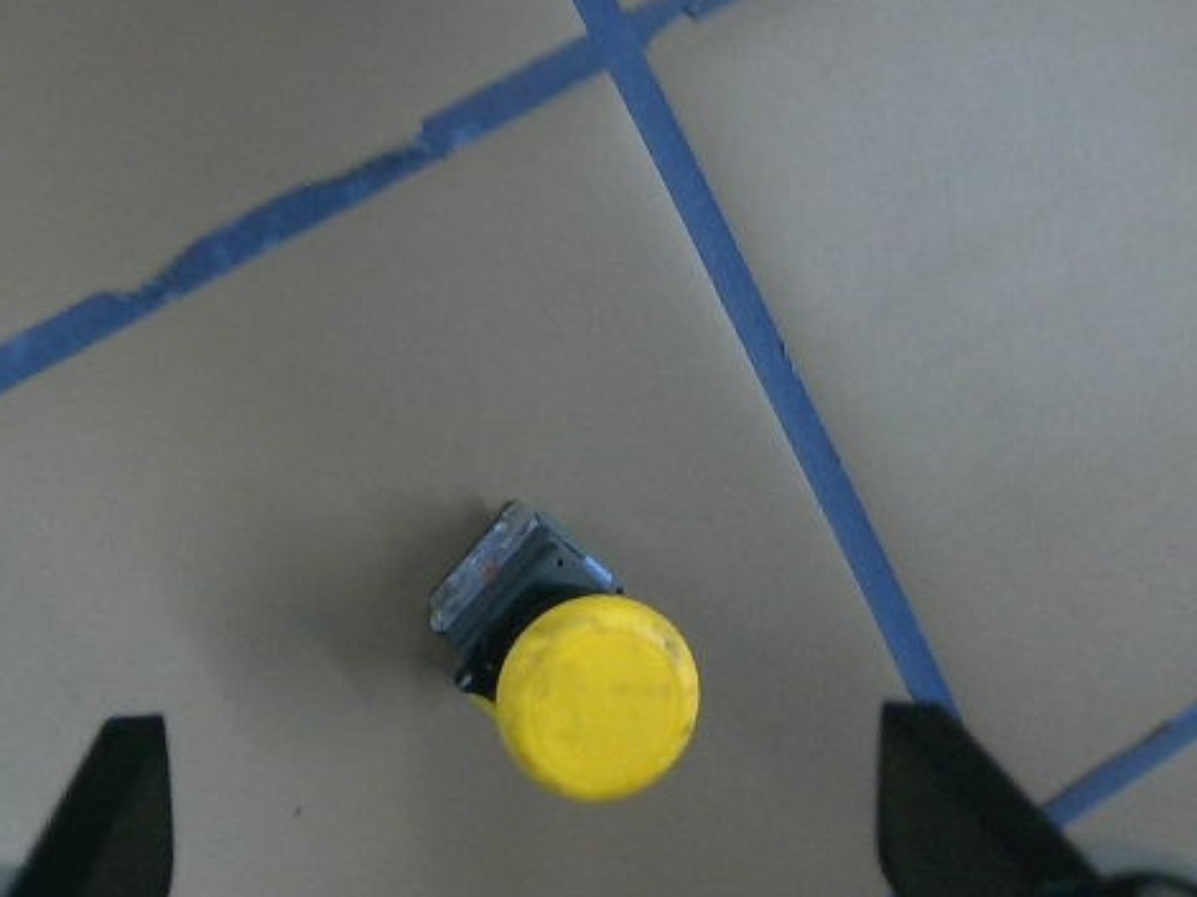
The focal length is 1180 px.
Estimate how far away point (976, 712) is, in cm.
31.4
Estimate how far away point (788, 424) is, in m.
0.299
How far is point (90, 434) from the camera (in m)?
0.274
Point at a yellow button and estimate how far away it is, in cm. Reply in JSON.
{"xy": [602, 679], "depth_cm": 21.9}
